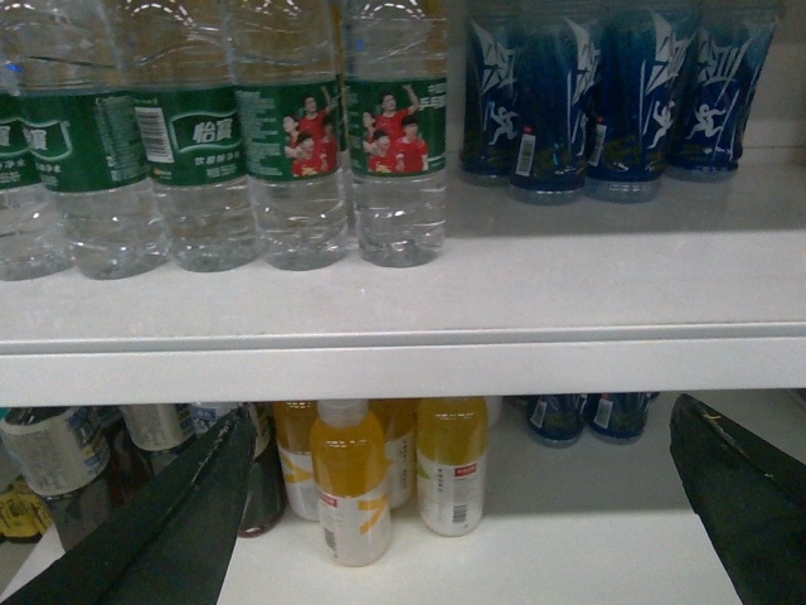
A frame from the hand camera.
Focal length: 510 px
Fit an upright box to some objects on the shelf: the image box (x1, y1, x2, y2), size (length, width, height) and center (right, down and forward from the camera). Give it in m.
1. orange juice bottle: [311, 400, 392, 566]; [0.059, 0.031, 0.180]; [-0.042, 0.166, 0.432] m

